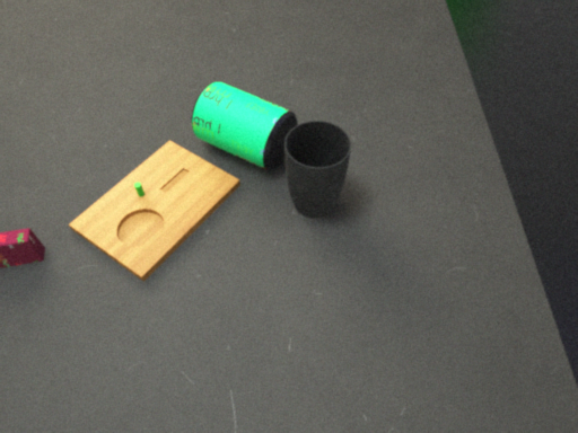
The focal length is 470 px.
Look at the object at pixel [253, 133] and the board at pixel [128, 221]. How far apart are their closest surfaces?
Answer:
about 20 millimetres
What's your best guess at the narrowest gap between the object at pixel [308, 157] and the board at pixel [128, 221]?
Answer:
about 64 millimetres
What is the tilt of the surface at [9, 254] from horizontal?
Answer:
about 90°
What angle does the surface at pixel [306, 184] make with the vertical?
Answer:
about 2°
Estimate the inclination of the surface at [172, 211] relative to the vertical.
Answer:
about 90°
